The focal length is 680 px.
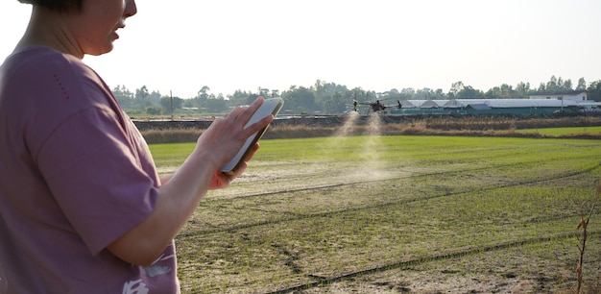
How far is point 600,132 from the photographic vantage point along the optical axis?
42.8 metres

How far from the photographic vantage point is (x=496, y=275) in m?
7.37

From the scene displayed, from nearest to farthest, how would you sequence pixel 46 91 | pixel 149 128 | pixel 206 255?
pixel 46 91 < pixel 206 255 < pixel 149 128

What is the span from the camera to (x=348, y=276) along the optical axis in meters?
7.39

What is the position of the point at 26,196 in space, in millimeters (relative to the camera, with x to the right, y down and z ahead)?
(-590, 106, 1470)

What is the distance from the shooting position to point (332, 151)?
30.1m

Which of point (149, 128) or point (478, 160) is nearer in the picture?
point (478, 160)

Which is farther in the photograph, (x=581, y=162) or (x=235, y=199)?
(x=581, y=162)

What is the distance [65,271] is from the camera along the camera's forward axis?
1471 millimetres

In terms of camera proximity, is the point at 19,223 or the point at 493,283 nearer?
the point at 19,223

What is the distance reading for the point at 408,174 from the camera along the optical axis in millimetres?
19031

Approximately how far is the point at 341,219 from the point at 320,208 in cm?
128

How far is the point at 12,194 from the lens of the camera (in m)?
1.49

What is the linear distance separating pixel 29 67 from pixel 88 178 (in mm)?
283

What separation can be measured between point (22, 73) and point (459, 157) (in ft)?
82.9

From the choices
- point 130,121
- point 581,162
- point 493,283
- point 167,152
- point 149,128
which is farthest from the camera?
point 149,128

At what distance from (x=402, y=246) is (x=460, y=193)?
609cm

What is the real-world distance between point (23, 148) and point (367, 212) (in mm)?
10788

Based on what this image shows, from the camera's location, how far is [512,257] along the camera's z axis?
822cm

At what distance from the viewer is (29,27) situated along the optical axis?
1578mm

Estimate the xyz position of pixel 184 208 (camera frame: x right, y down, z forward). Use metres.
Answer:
(-0.25, 0.13, 1.48)

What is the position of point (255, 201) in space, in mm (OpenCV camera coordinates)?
(-885, 1076, 13555)

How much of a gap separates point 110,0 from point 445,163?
21681 mm
